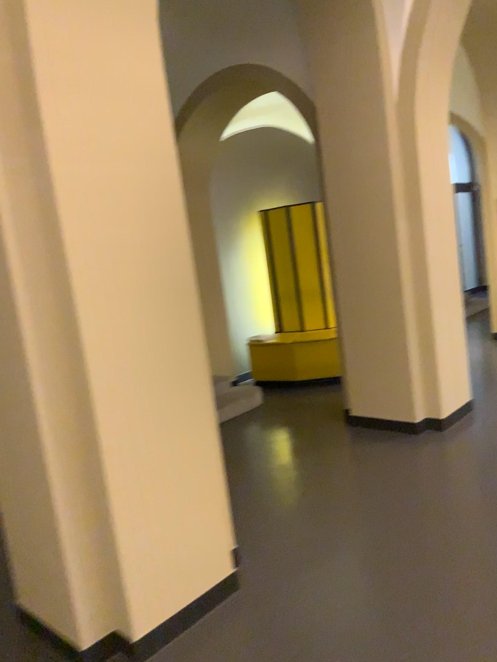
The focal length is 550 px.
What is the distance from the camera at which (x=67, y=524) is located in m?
2.01

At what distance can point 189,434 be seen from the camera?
2.23 meters

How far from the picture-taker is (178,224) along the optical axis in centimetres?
221

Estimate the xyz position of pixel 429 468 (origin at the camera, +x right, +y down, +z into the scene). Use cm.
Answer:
(111, 88, 335)

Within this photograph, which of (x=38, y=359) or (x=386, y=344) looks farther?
(x=386, y=344)

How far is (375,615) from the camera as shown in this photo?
212 cm

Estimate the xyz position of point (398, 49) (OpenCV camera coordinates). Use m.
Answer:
(1.00, -1.81, 3.64)

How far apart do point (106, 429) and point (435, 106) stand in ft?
10.3

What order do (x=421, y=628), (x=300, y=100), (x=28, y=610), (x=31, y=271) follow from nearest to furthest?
1. (x=31, y=271)
2. (x=421, y=628)
3. (x=28, y=610)
4. (x=300, y=100)

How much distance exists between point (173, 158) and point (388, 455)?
8.00 feet

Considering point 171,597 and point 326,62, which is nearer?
point 171,597

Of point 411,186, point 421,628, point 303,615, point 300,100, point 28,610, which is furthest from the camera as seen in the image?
point 300,100

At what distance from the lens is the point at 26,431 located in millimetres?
2186

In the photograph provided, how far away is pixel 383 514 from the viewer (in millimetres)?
2877

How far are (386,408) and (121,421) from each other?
2.62 metres

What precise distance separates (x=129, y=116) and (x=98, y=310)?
0.73 meters

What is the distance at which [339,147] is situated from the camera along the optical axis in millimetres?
3992

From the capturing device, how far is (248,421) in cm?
487

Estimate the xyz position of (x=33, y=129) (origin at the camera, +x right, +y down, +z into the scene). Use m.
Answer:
(-0.73, -0.67, 1.90)

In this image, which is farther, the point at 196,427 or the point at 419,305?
the point at 419,305

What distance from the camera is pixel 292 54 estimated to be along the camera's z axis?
4379mm

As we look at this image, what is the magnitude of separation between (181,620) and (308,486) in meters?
1.35

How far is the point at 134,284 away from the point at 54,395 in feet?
1.61
